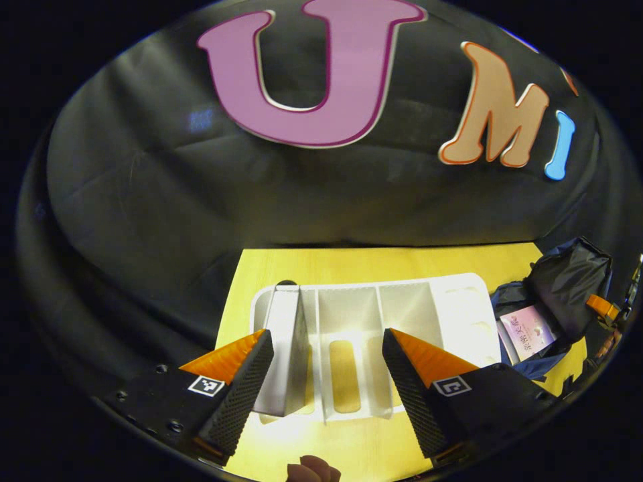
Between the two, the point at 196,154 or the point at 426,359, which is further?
the point at 196,154

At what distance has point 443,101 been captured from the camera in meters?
0.232

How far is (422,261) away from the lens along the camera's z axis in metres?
0.539

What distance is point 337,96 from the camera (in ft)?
0.761

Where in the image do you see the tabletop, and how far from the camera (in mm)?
[370,261], 532 mm

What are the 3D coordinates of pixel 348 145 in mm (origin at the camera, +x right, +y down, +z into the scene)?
(42, -171, 306)

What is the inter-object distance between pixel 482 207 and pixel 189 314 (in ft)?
2.658

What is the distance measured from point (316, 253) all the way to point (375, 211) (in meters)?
0.193

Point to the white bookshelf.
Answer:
(370, 335)

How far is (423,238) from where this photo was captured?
0.505 m

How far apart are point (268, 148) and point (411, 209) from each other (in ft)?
1.026

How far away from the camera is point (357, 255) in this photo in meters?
0.541

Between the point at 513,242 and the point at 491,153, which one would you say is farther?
the point at 513,242

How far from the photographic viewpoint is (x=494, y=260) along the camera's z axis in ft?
1.765

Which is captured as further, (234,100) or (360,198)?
(360,198)

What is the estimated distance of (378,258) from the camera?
540 millimetres

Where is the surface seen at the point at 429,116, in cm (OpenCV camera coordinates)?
(17.1, -22.9, 25.9)

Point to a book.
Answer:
[528, 335]

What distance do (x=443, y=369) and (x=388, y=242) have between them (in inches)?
17.63

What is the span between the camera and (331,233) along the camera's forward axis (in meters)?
0.462
